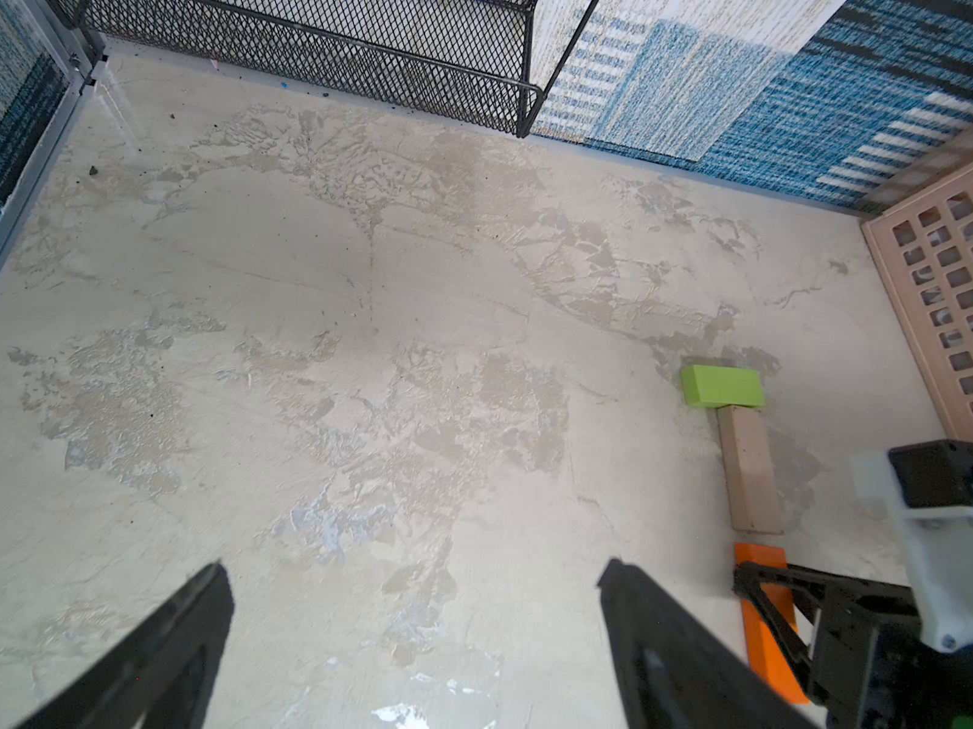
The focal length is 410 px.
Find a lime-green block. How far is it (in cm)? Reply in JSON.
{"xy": [714, 386], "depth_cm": 33.1}
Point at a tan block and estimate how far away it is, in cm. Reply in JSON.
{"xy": [755, 505], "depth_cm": 31.0}
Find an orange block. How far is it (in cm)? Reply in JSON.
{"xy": [767, 661], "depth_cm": 27.6}
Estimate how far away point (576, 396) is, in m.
0.32
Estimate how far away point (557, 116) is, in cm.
39.3
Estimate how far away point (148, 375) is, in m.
0.28
